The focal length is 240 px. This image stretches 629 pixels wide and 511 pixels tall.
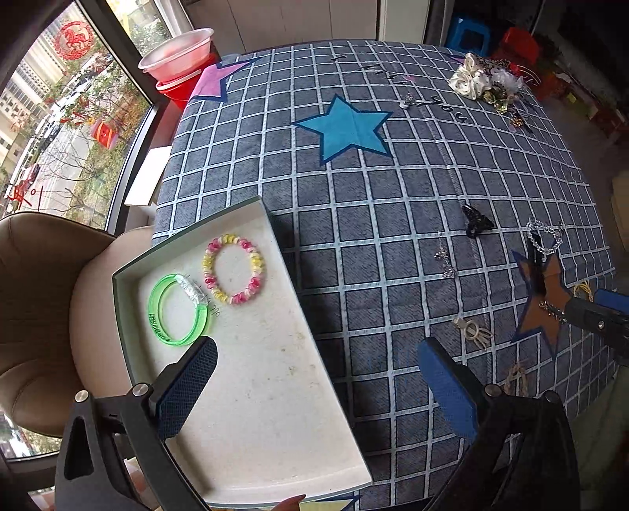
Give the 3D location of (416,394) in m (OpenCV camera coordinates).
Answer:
(0.095, 0.121, 0.196)

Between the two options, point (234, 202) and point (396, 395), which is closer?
point (396, 395)

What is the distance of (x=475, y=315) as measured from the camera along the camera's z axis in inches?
8.19

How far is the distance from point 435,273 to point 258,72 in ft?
1.441

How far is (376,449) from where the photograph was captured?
186 millimetres

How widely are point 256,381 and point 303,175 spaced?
8.72 inches

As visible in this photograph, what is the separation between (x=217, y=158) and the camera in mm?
277

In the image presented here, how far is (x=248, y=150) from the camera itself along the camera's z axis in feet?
0.904

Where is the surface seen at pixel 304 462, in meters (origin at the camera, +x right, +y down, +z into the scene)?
(-0.013, 0.195, 0.186)

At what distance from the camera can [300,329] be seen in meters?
0.218

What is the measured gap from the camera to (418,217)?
0.235m

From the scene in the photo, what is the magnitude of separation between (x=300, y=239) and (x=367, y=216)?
0.073 metres

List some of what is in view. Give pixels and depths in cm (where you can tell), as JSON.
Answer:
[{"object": "blue-grey checked tablecloth", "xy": [393, 235], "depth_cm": 23.3}, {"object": "tall dark-framed window", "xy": [59, 130]}, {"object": "tan leather chair", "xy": [35, 298]}, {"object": "red paper-cut decoration", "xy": [74, 39]}, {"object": "pink basin", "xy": [177, 54]}, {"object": "red bucket", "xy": [177, 90], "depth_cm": 78.1}]

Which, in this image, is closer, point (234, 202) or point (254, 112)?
point (234, 202)

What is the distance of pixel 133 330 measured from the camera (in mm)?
218

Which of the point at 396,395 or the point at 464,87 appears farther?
the point at 464,87

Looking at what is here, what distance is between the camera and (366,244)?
0.234 meters

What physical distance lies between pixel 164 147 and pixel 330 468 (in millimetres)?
1147
